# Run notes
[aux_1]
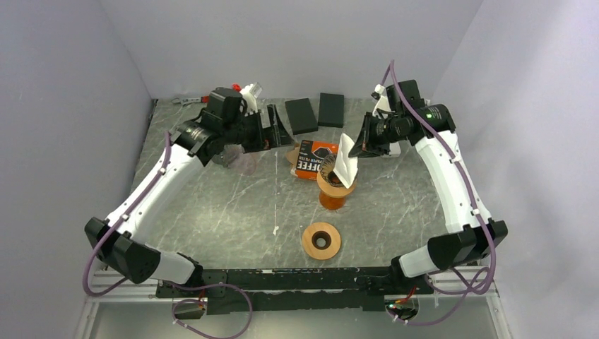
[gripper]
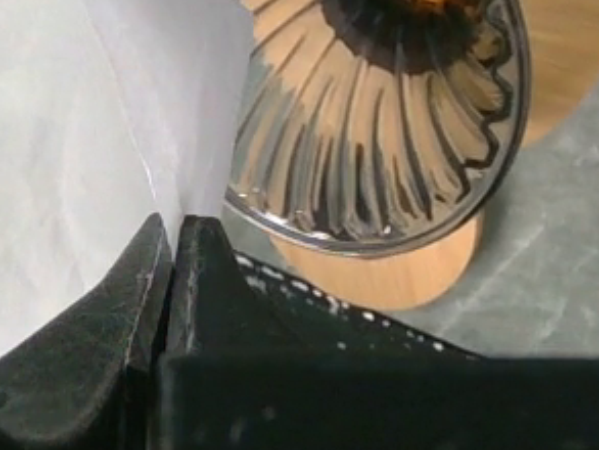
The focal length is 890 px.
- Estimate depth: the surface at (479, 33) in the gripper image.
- 0.253 meters
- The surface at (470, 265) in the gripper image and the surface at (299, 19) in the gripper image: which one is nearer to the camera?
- the surface at (299, 19) in the gripper image
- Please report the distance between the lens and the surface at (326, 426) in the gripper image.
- 0.034 meters
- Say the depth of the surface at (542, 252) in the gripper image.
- 0.439 meters
